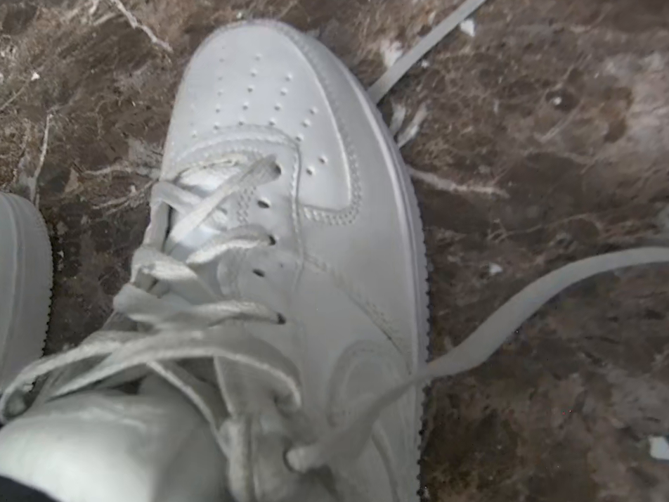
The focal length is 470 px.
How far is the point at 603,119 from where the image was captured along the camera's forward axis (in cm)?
19.3

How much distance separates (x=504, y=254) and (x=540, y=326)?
2.6 centimetres

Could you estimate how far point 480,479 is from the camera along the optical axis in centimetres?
17.5

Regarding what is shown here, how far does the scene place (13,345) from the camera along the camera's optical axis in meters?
0.231

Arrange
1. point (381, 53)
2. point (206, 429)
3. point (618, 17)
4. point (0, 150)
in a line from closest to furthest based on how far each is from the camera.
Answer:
point (206, 429)
point (618, 17)
point (381, 53)
point (0, 150)

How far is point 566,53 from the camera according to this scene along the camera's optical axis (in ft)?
0.666

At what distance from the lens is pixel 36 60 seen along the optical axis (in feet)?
1.048

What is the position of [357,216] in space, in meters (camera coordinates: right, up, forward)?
(0.006, 0.010, 0.160)

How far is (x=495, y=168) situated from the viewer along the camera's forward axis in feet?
0.656

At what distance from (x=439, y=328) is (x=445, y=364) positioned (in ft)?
0.041

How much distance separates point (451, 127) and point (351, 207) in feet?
0.236

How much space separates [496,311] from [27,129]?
31.6 centimetres

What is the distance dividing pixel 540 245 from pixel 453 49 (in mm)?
85

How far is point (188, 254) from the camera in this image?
0.133 meters

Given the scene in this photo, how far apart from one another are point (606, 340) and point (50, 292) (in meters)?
0.269

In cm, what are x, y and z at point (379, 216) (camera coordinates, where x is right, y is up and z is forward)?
(1.3, 1.0, 16.6)

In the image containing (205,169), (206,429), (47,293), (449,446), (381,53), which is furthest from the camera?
(47,293)

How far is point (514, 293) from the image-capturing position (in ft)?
0.613

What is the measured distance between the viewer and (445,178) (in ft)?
0.671

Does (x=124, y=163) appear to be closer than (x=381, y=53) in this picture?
No

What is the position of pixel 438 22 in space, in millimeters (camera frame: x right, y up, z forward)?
(41, 91, 222)

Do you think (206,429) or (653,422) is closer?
(206,429)

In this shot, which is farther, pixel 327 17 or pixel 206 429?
pixel 327 17
